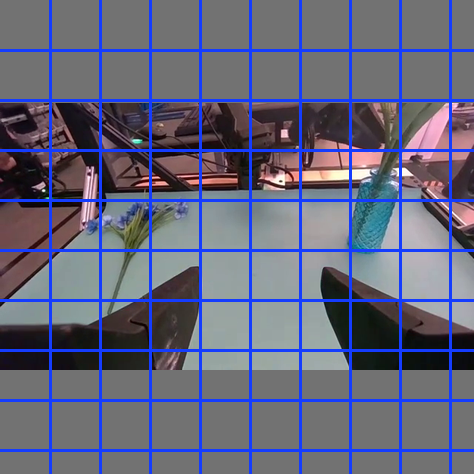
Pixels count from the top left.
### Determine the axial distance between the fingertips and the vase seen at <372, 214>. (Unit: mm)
approx. 259 millimetres

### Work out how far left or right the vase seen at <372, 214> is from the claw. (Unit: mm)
191 millimetres right

